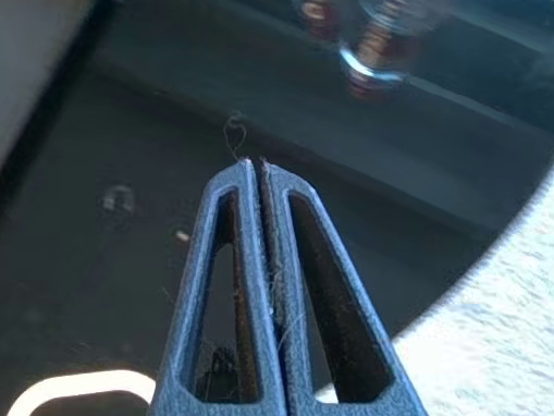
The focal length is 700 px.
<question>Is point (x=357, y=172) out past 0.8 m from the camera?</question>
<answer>no</answer>
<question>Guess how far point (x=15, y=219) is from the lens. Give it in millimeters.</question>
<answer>~383 mm</answer>
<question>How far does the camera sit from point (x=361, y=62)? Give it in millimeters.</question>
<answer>~427 mm</answer>
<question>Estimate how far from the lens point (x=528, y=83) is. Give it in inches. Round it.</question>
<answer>~17 in</answer>
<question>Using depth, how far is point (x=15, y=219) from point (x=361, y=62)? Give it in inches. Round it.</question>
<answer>~9 in</answer>
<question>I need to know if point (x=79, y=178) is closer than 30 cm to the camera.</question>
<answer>no</answer>
